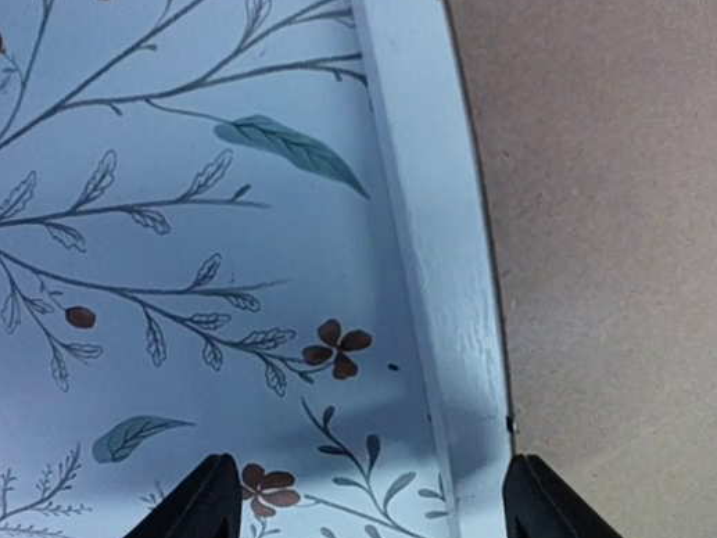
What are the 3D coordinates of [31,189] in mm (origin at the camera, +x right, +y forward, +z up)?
(-76, 91, 17)

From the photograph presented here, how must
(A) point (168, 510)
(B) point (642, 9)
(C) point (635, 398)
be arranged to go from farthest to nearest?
1. (C) point (635, 398)
2. (B) point (642, 9)
3. (A) point (168, 510)

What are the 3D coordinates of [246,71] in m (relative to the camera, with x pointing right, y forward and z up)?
(-0.024, 0.092, 0.042)

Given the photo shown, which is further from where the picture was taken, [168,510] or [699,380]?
[699,380]

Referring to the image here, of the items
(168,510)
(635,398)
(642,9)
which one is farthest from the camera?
(635,398)

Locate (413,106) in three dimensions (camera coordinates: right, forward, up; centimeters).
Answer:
(1.1, 8.9, 3.2)

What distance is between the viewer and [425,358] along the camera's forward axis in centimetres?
10.7

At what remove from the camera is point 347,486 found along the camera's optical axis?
0.117 meters

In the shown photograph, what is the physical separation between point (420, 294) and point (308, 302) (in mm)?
25

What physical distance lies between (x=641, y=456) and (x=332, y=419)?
9.5 centimetres

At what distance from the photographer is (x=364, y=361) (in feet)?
0.360

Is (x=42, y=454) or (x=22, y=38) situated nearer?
(x=22, y=38)

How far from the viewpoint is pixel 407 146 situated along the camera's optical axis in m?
0.091

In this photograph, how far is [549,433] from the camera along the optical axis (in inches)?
4.41

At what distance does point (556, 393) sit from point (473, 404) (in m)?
0.025

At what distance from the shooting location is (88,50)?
3.39 inches

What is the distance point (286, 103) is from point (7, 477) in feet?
0.439

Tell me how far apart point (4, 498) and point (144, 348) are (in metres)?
0.080

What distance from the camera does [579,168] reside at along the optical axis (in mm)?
98

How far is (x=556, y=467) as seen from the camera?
0.378 ft

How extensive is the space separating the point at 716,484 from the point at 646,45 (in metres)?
0.157

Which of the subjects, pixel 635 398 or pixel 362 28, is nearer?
pixel 362 28

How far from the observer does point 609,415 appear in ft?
0.373
